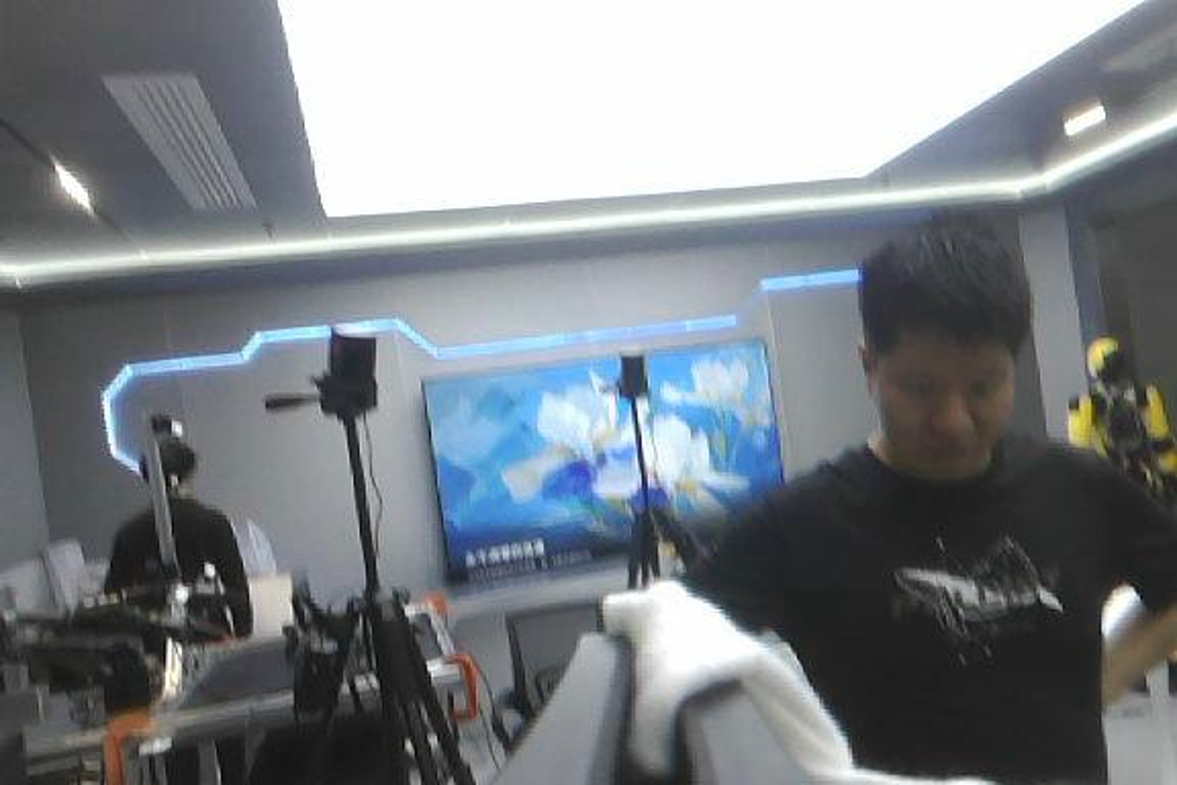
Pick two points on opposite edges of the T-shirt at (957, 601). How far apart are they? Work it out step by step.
Real size ≈ 36.9 cm
Edge pixels: (751, 513), (1101, 663)
Apparent size = sqrt((1101 - 751)^2 + (663 - 513)^2) = 381 px
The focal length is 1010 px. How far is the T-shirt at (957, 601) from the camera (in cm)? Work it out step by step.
Distance = focal length * real size / apparent size = 1010 * 36.9 / 381 = 97.8 cm
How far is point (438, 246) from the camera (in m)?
4.364
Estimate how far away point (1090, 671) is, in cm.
100.0
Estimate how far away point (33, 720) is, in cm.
254.6
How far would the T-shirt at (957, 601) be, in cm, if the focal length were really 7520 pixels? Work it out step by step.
Distance = focal length * real size / apparent size = 7520 * 36.9 / 381 = 728.3 cm
